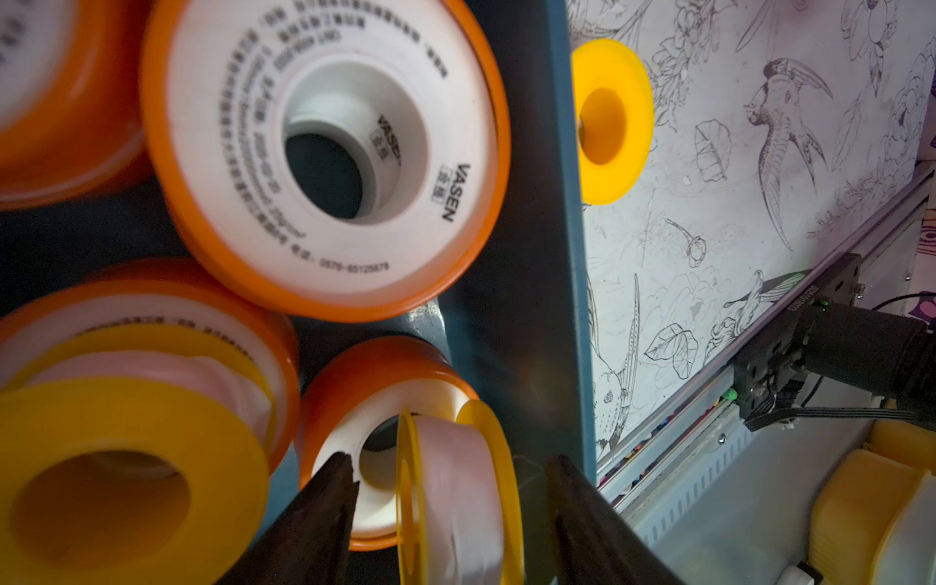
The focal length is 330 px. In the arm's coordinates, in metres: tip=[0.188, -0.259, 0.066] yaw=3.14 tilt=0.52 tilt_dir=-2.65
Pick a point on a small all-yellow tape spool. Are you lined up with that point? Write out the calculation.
Small all-yellow tape spool: at (92, 525)
Where the gripper would land: (454, 472)
Gap right in the image: about -0.082 m
Gap up in the image: about 0.006 m (as if seen from straight overhead; perspective puts the point's pixel below the landing spot)
Image right, in the arm's axes = (cos(yaw), sin(yaw)) = (cos(3.14), sin(3.14)) = (-1.000, 0.002)
Image up, in the arm's axes = (-sin(yaw), cos(yaw)) = (-0.002, -1.000)
Move = gap right * image right + gap up * image up = -0.082 * (-1.000, 0.002) + 0.006 * (-0.002, -1.000) = (0.082, -0.006) m
New position = tip + move = (0.188, -0.259) + (0.082, -0.006) = (0.270, -0.265) m
Length of the move = sqrt(0.082^2 + (-0.006)^2) = 0.082 m
Lined up (within 0.02 m)? 0.082 >= 0.02, so no
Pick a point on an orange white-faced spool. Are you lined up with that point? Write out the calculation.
Orange white-faced spool: at (378, 78)
Where the gripper would land: (454, 472)
Gap right in the image: about -0.015 m
Gap up in the image: about 0.096 m
Image right, in the arm's axes = (cos(yaw), sin(yaw)) = (cos(3.14), sin(3.14)) = (-1.000, 0.002)
Image up, in the arm's axes = (-sin(yaw), cos(yaw)) = (-0.002, -1.000)
Move = gap right * image right + gap up * image up = -0.015 * (-1.000, 0.002) + 0.096 * (-0.002, -1.000) = (0.015, -0.096) m
New position = tip + move = (0.188, -0.259) + (0.015, -0.096) = (0.203, -0.355) m
Length of the move = sqrt(0.015^2 + (-0.096)^2) = 0.097 m
Lined up (within 0.02 m)? 0.097 >= 0.02, so no
